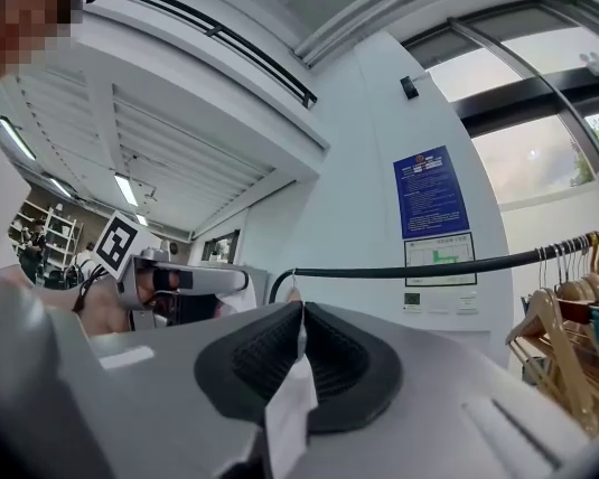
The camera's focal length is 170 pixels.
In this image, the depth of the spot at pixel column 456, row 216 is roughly 0.55 m.
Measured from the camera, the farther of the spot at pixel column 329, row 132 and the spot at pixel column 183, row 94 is the spot at pixel column 329, row 132.
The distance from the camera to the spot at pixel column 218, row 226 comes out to 3.42 m.
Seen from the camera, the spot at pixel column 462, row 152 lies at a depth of 0.54 m.
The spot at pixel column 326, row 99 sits 1.59 m from the camera.
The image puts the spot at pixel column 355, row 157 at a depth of 1.07 m.
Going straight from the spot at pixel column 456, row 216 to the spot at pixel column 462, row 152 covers 0.34 m.
